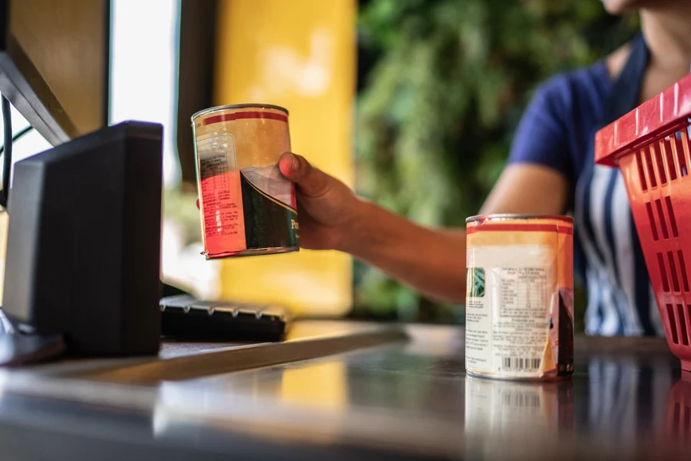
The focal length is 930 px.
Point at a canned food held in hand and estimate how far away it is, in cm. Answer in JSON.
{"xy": [244, 181], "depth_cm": 69.0}
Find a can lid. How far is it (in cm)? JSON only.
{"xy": [518, 217], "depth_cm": 63.9}
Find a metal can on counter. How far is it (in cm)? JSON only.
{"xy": [519, 297], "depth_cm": 63.3}
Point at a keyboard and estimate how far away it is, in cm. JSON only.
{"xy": [220, 320], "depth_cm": 77.7}
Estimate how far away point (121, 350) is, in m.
0.64
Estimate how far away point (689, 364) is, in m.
0.70
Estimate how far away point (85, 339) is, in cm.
63.8
